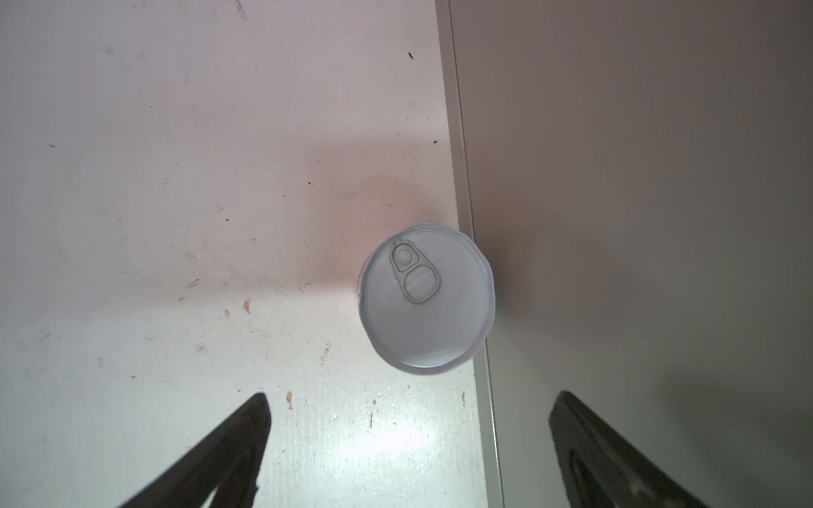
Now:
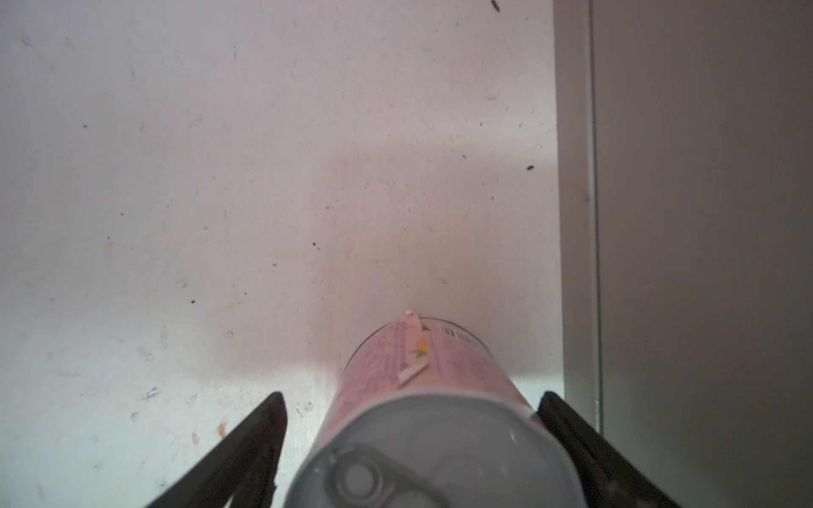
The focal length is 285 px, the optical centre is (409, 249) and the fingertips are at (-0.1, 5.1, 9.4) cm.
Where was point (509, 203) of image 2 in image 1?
[425, 161]
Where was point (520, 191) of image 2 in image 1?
[430, 154]
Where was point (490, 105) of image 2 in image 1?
[411, 107]
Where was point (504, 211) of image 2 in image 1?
[422, 165]
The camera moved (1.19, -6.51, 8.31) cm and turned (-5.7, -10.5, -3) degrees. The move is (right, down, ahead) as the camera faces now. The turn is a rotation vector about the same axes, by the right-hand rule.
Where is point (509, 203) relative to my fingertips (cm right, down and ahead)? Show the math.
In image 1: (425, 161)
Lens distortion: small, but non-square pixels can throw off triangulation
Depth by eye ≈ 12.6 cm
Right of the camera ≈ 4.5 cm
Down from the camera ≈ -1.9 cm
Offset = (right, down, depth) - fingertips = (4.5, -1.9, 12.6) - (-0.1, 5.1, 9.4) = (4.6, -7.0, 3.2) cm
If I closed now, would that point be between the fingertips? no
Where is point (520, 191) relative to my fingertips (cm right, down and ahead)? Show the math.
In image 1: (430, 154)
Lens distortion: small, but non-square pixels can throw off triangulation
Depth by eye ≈ 12.6 cm
Right of the camera ≈ 4.9 cm
Down from the camera ≈ -2.4 cm
Offset = (right, down, depth) - fingertips = (4.9, -2.4, 12.6) - (-0.1, 5.1, 9.4) = (5.0, -7.5, 3.2) cm
If I closed now, would that point be between the fingertips? no
